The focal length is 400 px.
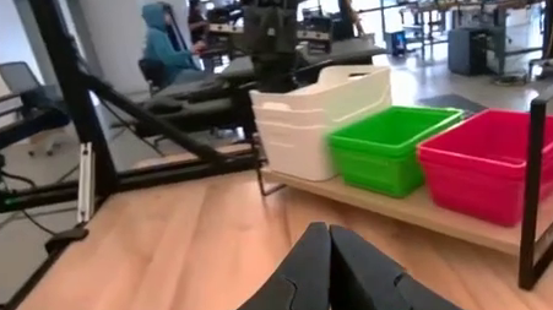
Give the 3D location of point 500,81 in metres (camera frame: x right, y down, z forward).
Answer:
(2.458, -0.805, 4.258)

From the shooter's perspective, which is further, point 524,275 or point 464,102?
point 464,102

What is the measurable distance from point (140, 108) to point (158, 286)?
37.7 centimetres

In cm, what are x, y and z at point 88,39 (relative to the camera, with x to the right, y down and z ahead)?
(-232.4, -142.6, 505.3)

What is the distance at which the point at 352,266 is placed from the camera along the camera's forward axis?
7.7cm

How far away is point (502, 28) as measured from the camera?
4401mm

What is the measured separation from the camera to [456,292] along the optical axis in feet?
1.191

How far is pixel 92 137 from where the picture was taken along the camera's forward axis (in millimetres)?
744

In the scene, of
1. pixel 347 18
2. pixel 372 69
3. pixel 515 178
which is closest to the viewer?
pixel 515 178

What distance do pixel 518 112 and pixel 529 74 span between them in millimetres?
4500

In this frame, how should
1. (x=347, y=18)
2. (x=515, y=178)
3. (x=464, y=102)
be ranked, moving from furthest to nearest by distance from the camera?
(x=464, y=102), (x=347, y=18), (x=515, y=178)

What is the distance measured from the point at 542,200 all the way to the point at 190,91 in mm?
1044

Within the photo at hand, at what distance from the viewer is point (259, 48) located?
1.852 feet

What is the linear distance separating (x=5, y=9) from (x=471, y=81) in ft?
17.884

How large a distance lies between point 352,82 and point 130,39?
17.033 feet

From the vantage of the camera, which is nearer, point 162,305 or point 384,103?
point 162,305

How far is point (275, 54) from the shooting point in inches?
22.63

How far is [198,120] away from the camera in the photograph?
1.103 meters

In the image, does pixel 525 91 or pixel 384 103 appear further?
pixel 525 91

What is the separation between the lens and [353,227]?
0.507 metres

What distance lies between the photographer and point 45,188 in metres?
0.792

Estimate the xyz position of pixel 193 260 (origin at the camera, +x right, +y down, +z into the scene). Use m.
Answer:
(-0.106, 0.134, 0.504)

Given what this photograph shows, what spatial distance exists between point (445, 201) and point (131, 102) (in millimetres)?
561
